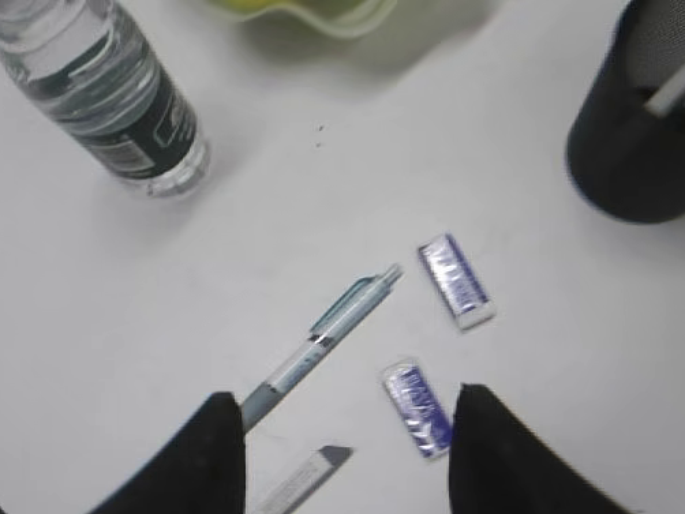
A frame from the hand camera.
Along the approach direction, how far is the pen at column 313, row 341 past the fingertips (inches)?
8.7 in
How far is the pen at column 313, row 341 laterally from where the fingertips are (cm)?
1.7 cm to the left
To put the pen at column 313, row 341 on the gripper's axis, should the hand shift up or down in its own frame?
down
